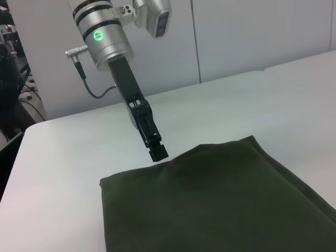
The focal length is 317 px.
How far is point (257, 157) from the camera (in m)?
0.440
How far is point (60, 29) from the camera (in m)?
0.708
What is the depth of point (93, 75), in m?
0.769
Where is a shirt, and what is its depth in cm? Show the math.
Location: (220, 199)
Endpoints: (102, 193), (317, 193)
Apparent size = 317 − 102 = 215 px
True size ≈ 26.8 cm
Depth = focal length × true size / apparent size = 317 × 26.8 / 215 = 39.5 cm
